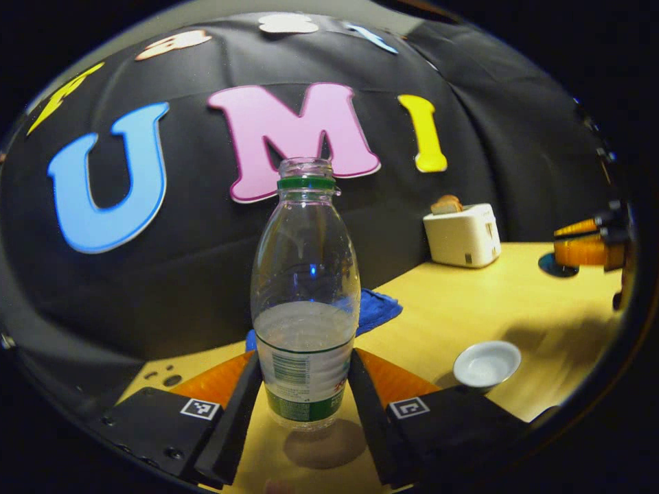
Query: How far away from the viewer does the spot at pixel (132,197) sit? No need to be exact.
Result: Roughly 11 in from the viewpoint.
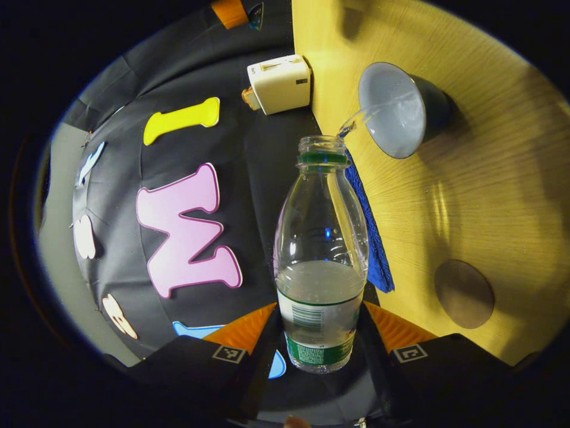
Query: How far away from the viewer does the spot at pixel (413,268) sit? No need to be exact.
Result: Roughly 8 in from the viewpoint.
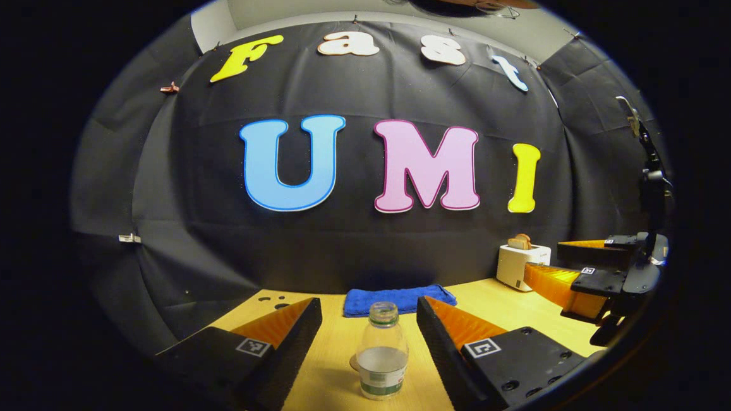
Query: How far away from the viewer does the blue towel @ (398,298) sit? No need to be exact.
Result: Roughly 22 in from the viewpoint.
